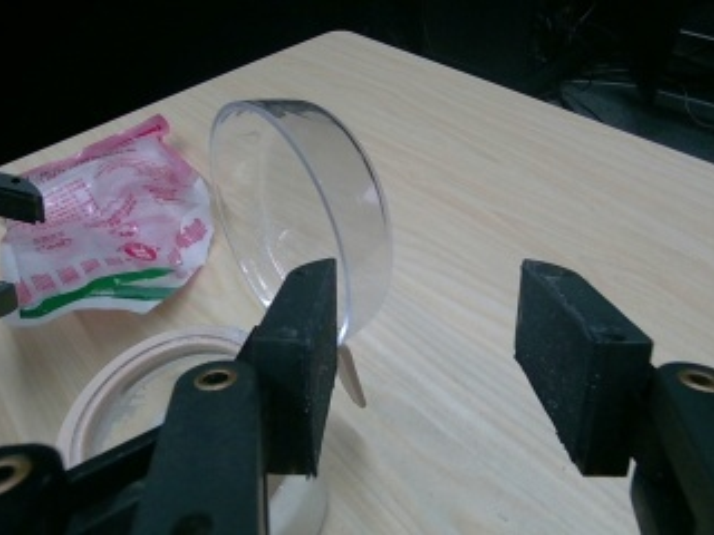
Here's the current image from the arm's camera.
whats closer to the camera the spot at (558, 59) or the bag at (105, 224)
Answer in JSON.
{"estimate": "bag at (105, 224)"}
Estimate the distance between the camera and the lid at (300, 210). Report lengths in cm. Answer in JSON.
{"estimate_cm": 17.6}
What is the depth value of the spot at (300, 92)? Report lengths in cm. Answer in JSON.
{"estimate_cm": 52.7}
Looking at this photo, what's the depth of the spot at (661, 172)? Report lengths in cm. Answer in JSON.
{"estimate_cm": 38.1}
